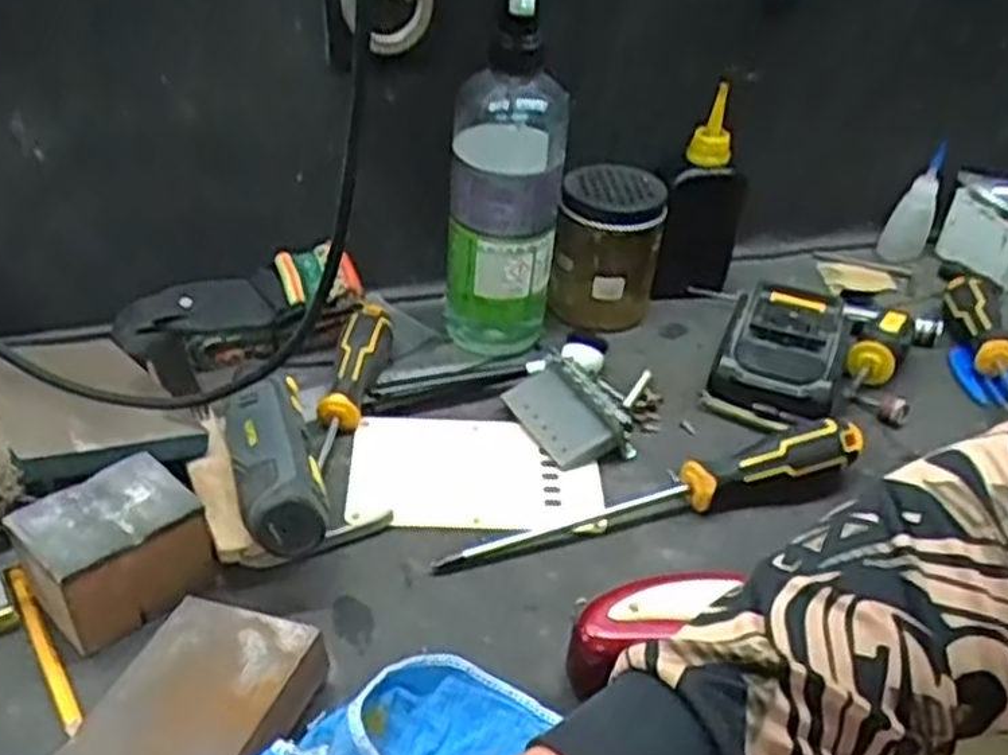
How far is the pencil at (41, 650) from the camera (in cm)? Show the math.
Edge pixels: (13, 567), (76, 731)
True size across the view: about 8.0 cm
Apparent size = sqrt((76 - 13)^2 + (731 - 567)^2) = 176 px
Focal length: about 960 px
Depth = focal length * true size / apparent size = 960 * 8.0 / 176 = 43.6 cm
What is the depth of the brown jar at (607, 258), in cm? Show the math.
Edge pixels: (620, 163), (595, 333)
True size across the view: about 11.6 cm
Apparent size = sqrt((620 - 595)^2 + (333 - 163)^2) = 172 px
Depth = focal length * true size / apparent size = 960 * 11.6 / 172 = 64.7 cm
